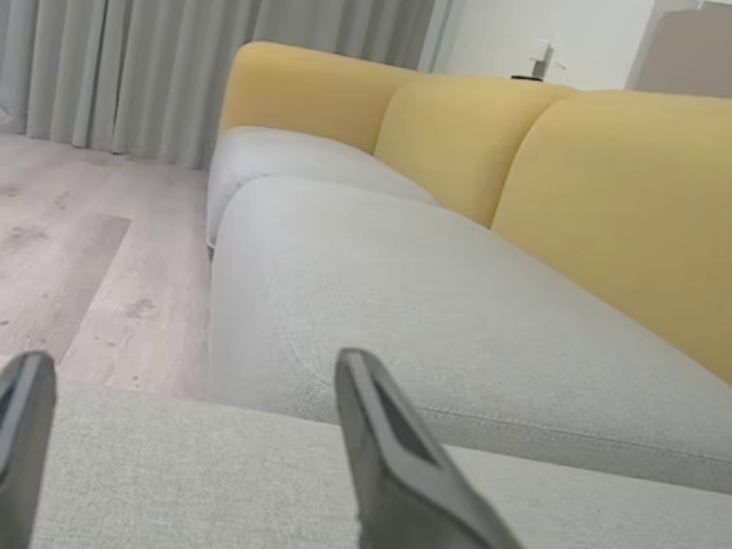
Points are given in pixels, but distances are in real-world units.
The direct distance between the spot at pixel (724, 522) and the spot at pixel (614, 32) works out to 1.8 meters.
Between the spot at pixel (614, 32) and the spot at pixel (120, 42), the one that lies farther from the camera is the spot at pixel (120, 42).
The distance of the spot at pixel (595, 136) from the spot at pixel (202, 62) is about 2.5 meters.
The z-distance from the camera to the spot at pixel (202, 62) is 3.5 meters.
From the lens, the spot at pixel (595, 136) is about 1.4 meters away.
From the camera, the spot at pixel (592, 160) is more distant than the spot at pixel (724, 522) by 0.9 meters.
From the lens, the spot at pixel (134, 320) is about 1.5 meters away.
